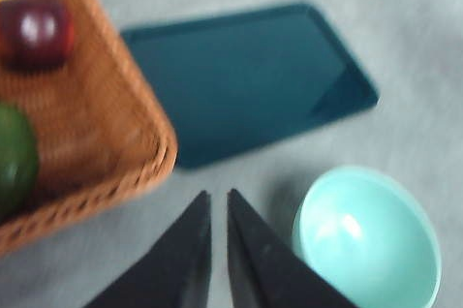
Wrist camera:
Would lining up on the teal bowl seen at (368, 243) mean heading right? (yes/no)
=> Yes.
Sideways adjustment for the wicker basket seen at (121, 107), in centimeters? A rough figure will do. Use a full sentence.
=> Lining my fingers up with the wicker basket seen at (121, 107) takes a sideways move of 8 cm to the left.
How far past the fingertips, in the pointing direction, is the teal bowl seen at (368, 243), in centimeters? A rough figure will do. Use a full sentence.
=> The approach depth from the fingertips to the teal bowl seen at (368, 243) is about 21 cm.
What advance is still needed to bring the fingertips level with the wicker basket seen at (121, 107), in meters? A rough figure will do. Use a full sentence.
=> Looking down the gripper's axis, the fingertips are behind the wicker basket seen at (121, 107) by 0.22 m.
